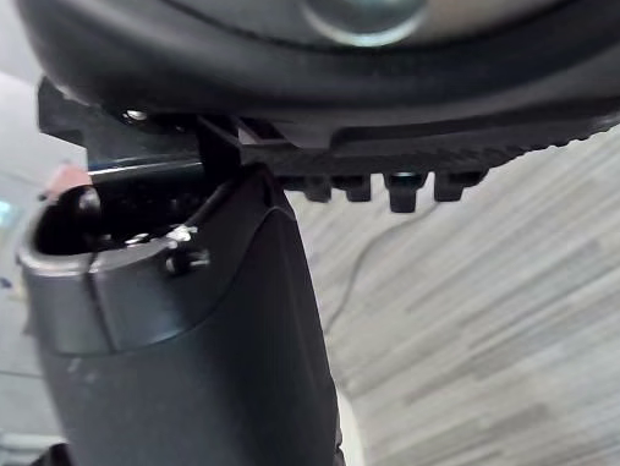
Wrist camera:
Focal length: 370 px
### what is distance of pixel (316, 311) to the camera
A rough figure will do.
0.10 m

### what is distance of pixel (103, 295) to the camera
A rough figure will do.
0.06 m

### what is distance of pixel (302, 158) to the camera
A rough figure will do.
0.09 m

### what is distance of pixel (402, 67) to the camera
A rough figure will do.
0.06 m

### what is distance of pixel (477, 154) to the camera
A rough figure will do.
0.08 m

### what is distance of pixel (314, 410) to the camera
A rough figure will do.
0.08 m

